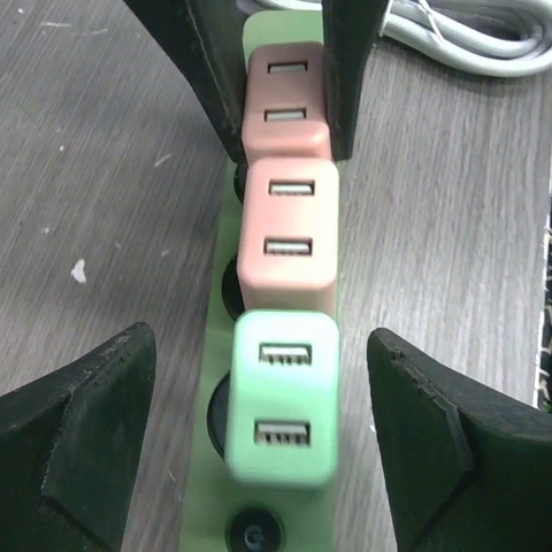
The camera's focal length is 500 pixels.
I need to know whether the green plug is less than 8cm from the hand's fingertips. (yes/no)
yes

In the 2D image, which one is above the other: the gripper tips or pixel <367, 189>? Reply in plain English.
Pixel <367, 189> appears above the gripper tips in the 2D image.

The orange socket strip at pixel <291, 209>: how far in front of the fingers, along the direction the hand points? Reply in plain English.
The forward offset of the orange socket strip at pixel <291, 209> from the gripper's fingertips along the gripper's axis is 1.6cm.

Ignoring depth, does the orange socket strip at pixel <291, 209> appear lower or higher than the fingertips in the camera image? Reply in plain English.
In the camera image, the orange socket strip at pixel <291, 209> appears higher than the fingertips.

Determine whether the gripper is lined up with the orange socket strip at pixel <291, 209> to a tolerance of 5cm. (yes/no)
yes

